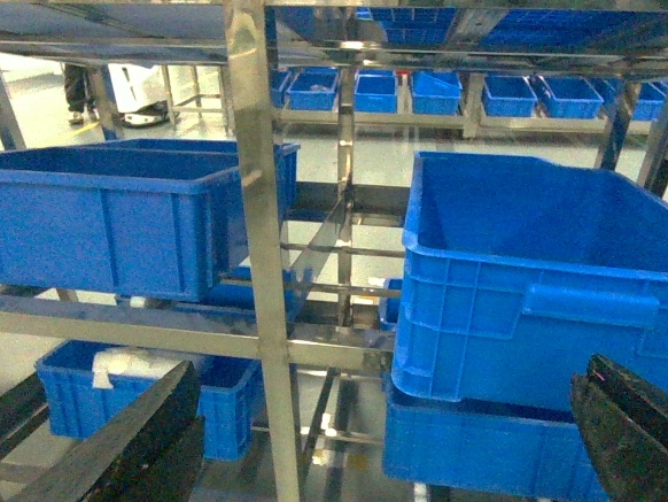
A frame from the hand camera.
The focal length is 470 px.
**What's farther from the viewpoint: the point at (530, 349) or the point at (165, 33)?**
point at (165, 33)

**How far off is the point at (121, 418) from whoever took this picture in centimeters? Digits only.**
8.0

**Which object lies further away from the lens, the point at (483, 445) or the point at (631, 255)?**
point at (483, 445)

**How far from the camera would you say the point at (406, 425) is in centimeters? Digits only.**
81.8

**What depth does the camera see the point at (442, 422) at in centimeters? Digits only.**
80.3

